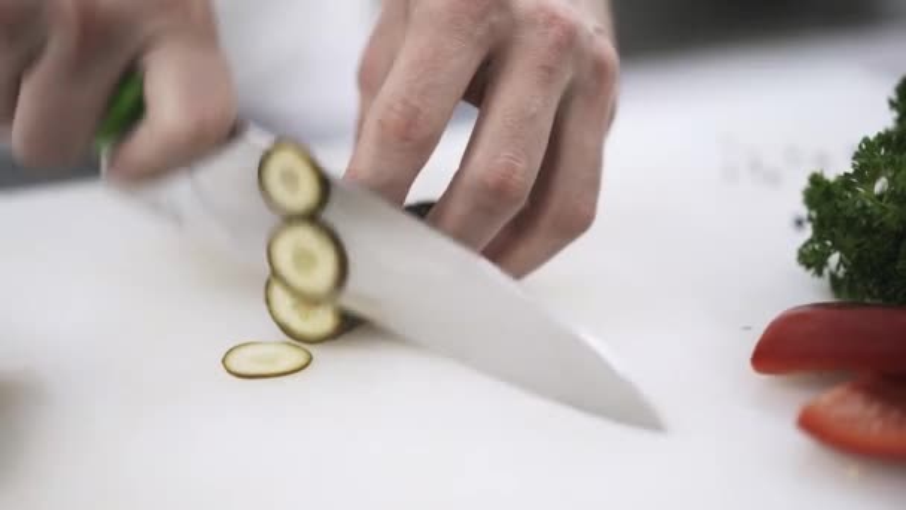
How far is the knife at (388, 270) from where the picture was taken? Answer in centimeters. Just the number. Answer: 53.1
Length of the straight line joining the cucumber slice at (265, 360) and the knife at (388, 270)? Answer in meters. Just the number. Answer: 0.060
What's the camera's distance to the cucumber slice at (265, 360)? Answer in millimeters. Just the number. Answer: 557
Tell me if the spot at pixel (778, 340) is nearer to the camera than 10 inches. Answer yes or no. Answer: No
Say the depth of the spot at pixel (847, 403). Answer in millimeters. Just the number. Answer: 515
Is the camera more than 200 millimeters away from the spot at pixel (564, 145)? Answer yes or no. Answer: Yes
